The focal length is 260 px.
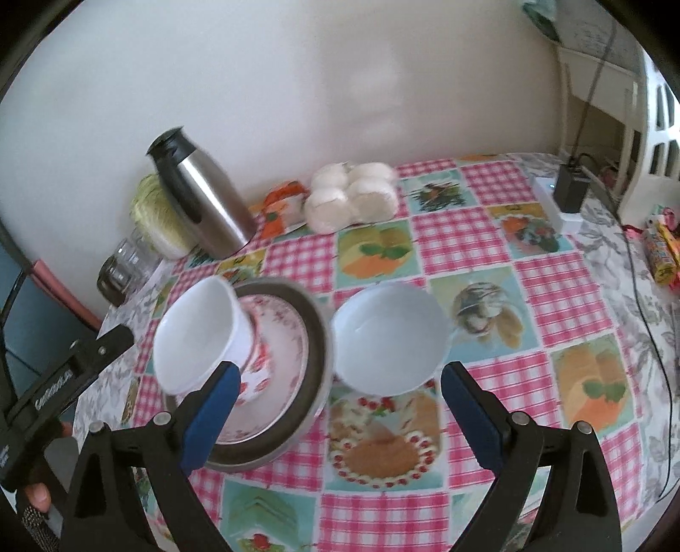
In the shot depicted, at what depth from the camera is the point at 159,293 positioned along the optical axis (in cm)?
50.7

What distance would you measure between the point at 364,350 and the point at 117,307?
68.9 cm

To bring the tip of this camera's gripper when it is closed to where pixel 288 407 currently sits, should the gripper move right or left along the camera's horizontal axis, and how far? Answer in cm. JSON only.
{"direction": "left", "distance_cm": 4.5}

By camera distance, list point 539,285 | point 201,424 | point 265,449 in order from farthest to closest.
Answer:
point 539,285
point 265,449
point 201,424

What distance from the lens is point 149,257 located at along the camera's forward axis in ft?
1.813

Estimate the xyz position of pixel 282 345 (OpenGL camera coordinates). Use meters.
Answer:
(-0.063, -0.060, -0.284)

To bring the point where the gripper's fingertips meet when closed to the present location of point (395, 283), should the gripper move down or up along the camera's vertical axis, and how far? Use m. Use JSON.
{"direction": "up", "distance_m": 0.045}

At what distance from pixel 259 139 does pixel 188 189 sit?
215mm

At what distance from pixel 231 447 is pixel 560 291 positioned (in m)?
0.406

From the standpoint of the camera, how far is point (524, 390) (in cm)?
20.0

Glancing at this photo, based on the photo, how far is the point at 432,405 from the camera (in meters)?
0.229

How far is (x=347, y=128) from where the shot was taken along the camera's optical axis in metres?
0.470

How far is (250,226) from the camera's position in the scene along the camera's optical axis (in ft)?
1.623

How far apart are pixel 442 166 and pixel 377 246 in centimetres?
25.0

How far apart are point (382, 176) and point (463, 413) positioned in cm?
37.2

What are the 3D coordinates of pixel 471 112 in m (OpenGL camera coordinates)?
(0.284, 0.383, -0.404)

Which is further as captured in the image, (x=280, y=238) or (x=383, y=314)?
(x=280, y=238)

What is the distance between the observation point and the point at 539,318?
23.4 centimetres

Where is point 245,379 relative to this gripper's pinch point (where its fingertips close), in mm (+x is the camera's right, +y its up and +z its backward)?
(-82, -39, -77)

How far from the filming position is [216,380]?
0.091 metres

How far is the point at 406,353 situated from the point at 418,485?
134 mm

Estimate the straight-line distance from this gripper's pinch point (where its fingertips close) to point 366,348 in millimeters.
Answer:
134

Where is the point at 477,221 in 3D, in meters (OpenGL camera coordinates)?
(0.209, 0.107, -0.342)

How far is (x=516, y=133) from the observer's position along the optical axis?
415mm

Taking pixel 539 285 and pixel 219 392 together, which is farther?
pixel 539 285

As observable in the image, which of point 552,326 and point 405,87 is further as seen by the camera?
point 405,87

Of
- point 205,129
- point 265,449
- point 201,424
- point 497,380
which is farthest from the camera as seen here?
point 205,129
